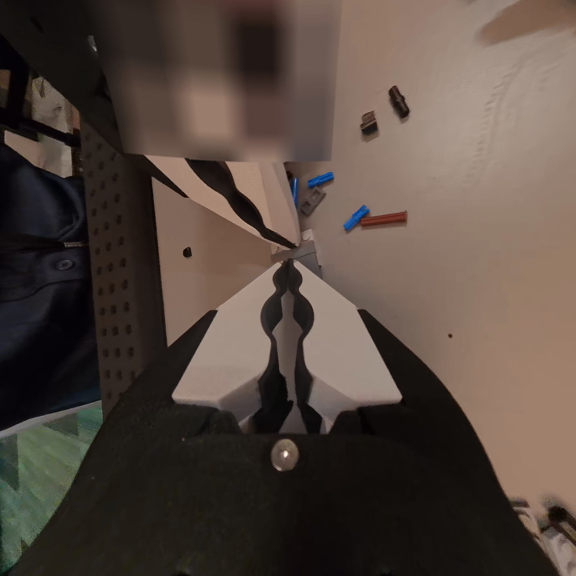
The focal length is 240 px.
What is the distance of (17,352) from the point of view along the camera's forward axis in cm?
23.4

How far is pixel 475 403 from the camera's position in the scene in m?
0.112

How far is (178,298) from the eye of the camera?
22.3 cm

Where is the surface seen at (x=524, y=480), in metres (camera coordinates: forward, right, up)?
(0.103, 0.101, -0.082)

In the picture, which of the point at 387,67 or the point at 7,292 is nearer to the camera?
the point at 387,67

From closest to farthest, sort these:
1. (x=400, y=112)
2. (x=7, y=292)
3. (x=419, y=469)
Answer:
(x=419, y=469) → (x=400, y=112) → (x=7, y=292)

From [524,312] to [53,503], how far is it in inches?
146.03

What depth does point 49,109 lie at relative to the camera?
1.793m

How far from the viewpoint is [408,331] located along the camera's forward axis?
0.415 ft

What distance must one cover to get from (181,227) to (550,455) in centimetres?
26.9

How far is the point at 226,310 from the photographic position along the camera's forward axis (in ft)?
0.308

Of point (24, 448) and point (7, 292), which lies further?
point (24, 448)

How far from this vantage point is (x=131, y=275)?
0.229m

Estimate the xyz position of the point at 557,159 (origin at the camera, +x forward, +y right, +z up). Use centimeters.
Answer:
(9.8, 11.0, 5.2)

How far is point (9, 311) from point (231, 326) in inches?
12.19

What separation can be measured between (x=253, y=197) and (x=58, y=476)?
11.166 feet

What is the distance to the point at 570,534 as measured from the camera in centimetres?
9.1
